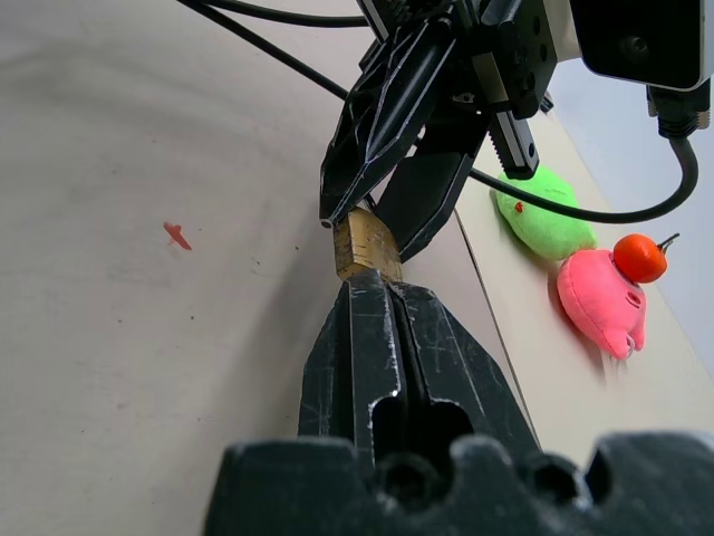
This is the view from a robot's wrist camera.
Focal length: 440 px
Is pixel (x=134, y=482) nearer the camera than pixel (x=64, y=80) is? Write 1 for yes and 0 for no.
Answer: 1
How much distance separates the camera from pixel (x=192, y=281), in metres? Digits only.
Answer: 0.179
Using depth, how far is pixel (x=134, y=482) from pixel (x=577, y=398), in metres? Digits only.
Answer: 0.287
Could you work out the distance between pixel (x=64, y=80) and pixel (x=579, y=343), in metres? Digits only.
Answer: 0.378
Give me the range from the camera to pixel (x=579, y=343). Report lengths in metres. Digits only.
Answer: 0.354
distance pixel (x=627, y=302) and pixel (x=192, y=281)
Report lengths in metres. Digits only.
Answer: 0.328
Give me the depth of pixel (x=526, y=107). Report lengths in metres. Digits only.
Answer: 0.152
